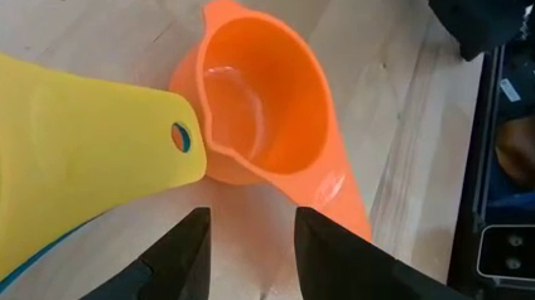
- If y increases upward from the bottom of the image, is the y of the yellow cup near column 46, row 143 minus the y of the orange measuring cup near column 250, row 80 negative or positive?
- negative
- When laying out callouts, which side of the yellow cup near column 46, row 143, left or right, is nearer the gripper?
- right
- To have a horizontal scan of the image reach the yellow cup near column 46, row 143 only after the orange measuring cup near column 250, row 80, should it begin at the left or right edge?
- right
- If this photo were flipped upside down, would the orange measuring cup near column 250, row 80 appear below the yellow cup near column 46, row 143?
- yes
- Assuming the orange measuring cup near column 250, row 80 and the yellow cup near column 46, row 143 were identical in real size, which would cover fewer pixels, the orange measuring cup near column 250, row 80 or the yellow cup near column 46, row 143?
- the orange measuring cup
